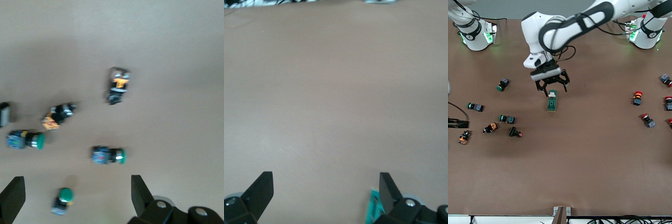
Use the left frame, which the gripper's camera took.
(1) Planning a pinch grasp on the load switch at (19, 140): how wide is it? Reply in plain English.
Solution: Around 3.7 cm, I'd say.
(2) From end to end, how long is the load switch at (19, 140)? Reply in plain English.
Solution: It's 8.3 cm long.
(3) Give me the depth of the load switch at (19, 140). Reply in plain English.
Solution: I'd estimate 40.1 cm.
